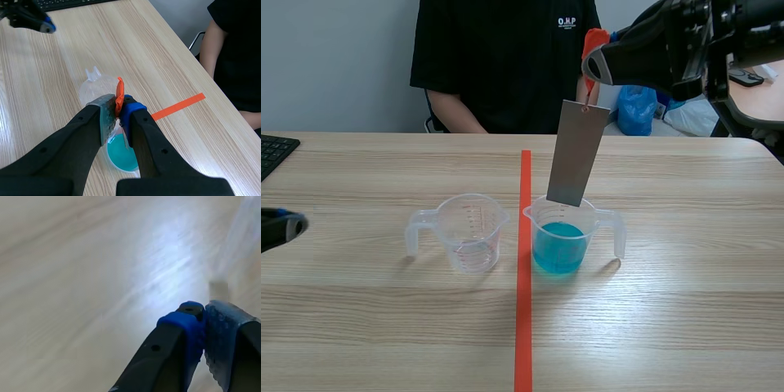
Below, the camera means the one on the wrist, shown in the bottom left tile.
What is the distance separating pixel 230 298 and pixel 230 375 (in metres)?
0.171

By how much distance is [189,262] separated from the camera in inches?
10.73

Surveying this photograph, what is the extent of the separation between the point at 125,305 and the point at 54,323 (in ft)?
0.182

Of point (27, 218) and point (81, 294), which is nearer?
point (81, 294)

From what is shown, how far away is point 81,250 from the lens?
0.281m

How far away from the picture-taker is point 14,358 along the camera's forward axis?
236 millimetres

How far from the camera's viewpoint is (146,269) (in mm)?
270

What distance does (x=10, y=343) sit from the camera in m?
0.241

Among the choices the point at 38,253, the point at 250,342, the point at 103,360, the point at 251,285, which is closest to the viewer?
the point at 250,342

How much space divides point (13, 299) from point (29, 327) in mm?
28

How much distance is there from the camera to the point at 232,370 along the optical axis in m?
0.092

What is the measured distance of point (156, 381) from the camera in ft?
0.236

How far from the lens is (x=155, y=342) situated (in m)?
0.089

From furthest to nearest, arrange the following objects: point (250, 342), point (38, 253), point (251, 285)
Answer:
1. point (38, 253)
2. point (251, 285)
3. point (250, 342)

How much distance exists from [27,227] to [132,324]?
0.133 m

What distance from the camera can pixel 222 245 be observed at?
0.281 meters

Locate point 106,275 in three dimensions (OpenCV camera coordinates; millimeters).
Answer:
(-19, -15, 268)

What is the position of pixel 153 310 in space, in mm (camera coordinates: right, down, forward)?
(19, 14, 251)

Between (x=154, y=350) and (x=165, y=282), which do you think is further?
(x=165, y=282)

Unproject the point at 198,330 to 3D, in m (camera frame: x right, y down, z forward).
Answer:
(0.023, 0.012, 0.103)

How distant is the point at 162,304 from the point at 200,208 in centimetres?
11.5

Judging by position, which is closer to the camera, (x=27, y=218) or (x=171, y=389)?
(x=171, y=389)

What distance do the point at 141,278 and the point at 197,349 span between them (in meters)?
0.164
